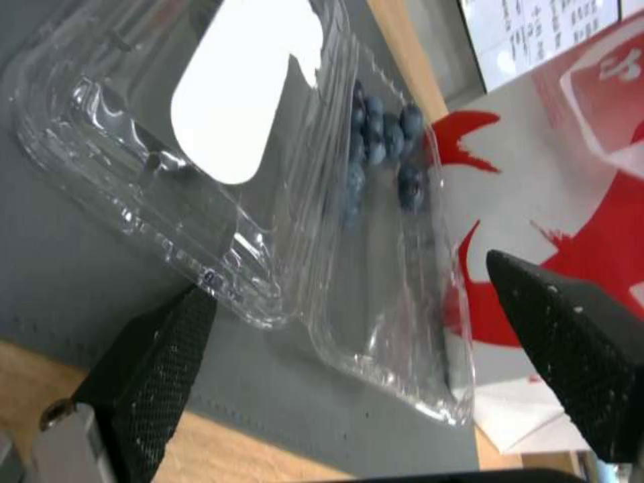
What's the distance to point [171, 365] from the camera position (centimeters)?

8.8 centimeters

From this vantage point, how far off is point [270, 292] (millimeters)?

148 millimeters

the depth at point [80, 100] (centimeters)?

10.0 centimeters

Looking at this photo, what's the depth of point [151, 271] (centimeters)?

10.6 centimeters

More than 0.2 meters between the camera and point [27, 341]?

Nope

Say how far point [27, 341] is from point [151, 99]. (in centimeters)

7.2 centimeters

